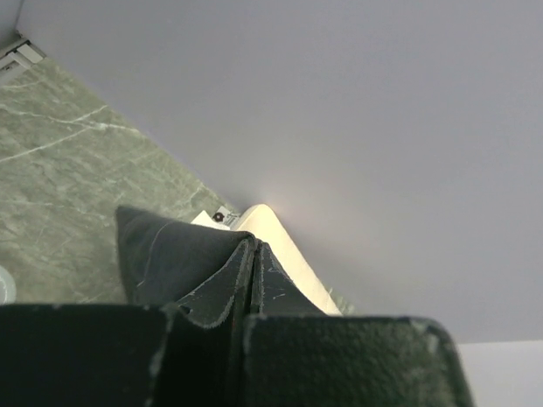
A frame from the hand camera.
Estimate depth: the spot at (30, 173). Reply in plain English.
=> Seen from the camera, the spot at (30, 173) lies at a depth of 49.7 centimetres.
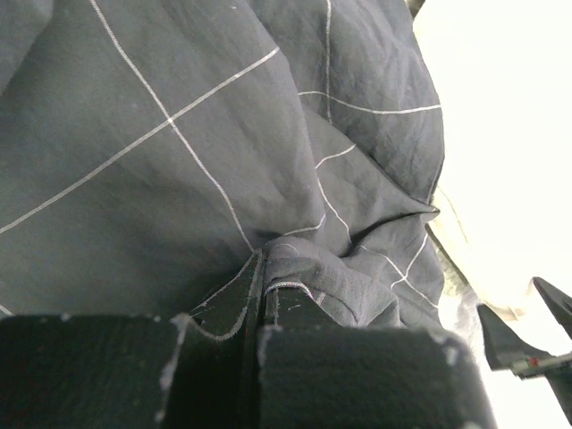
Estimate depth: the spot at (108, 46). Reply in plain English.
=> Seen from the camera, the spot at (108, 46) lies at a depth of 13.7 centimetres.
